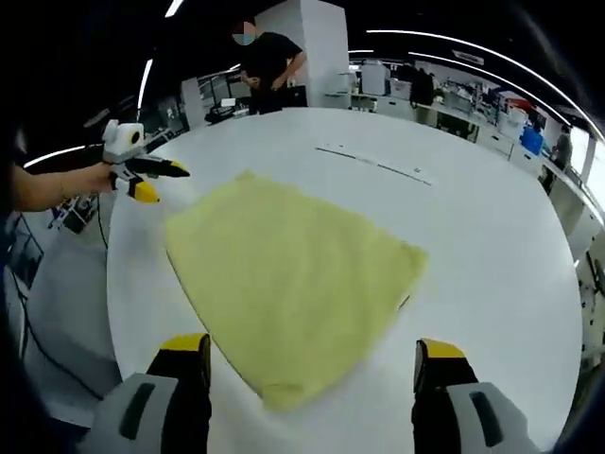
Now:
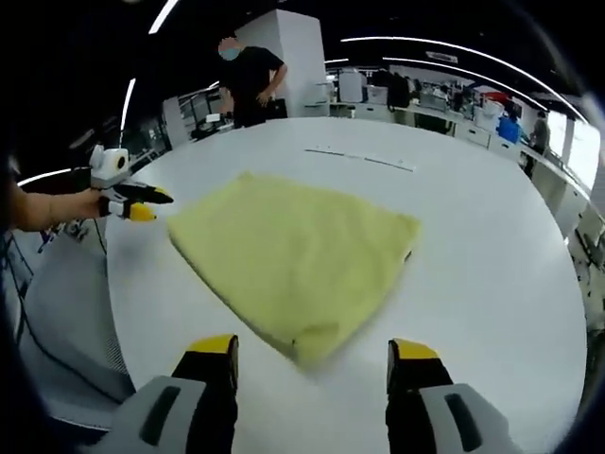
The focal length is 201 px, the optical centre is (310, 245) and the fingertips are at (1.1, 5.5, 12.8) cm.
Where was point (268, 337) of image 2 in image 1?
[240, 374]
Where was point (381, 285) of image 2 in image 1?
[369, 333]
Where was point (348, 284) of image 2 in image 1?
[332, 329]
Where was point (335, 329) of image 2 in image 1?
[300, 390]
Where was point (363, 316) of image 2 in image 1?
[342, 371]
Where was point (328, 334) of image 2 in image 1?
[294, 393]
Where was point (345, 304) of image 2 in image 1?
[323, 355]
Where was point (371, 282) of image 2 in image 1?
[359, 329]
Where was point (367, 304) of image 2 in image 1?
[348, 356]
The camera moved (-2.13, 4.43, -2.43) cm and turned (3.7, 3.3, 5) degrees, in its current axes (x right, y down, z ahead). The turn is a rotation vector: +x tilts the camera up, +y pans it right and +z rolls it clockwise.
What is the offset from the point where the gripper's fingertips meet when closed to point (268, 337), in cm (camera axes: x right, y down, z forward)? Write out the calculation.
Same point in image 1: (240, 374)
Lens distortion: too large to triangulate
Estimated depth ≈ 15.5 cm
Right of the camera ≈ -3.5 cm
Down from the camera ≈ 7.7 cm
Offset = (right, down, depth) − fingertips = (-3.5, 7.7, 15.5) − (1.1, 5.5, 12.8) = (-4.6, 2.2, 2.7) cm
Between the fingers? no
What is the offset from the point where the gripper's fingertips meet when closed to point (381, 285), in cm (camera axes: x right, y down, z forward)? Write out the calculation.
Same point in image 1: (369, 333)
Lens distortion: too large to triangulate
Estimated depth ≈ 17.4 cm
Right of the camera ≈ 6.5 cm
Down from the camera ≈ 3.6 cm
Offset = (right, down, depth) − fingertips = (6.5, 3.6, 17.4) − (1.1, 5.5, 12.8) = (5.4, -1.9, 4.6) cm
Between the fingers? no
